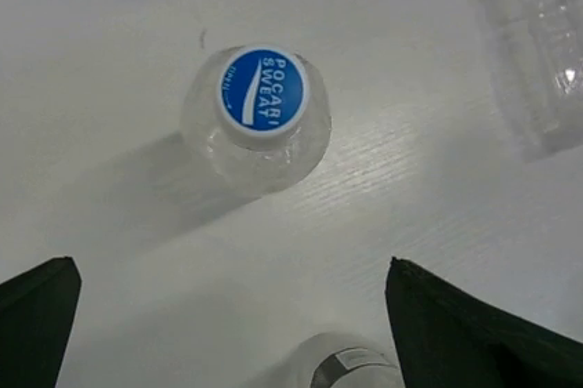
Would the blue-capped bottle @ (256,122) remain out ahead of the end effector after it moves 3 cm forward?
Yes.
